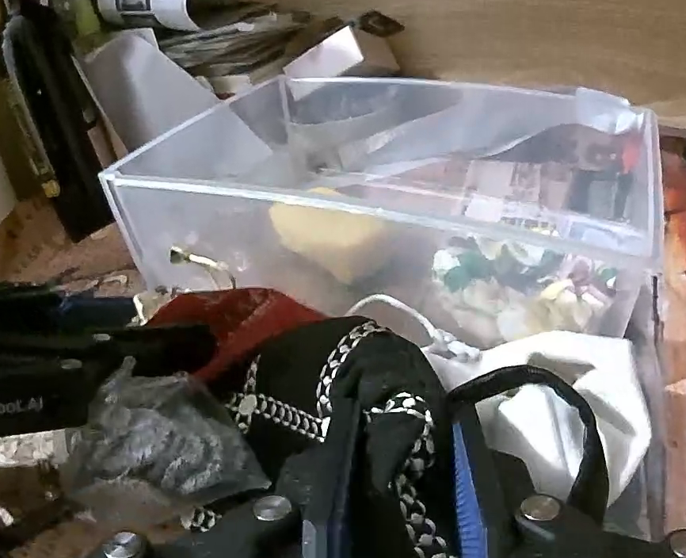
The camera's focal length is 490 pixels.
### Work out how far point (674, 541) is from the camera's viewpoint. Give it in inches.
2.3 in

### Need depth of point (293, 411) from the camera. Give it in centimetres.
14.5 cm

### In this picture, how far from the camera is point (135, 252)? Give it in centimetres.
26.3 cm

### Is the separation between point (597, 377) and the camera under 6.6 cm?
no

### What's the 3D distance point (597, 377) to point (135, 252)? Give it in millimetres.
241 mm

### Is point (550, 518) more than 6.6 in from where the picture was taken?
no

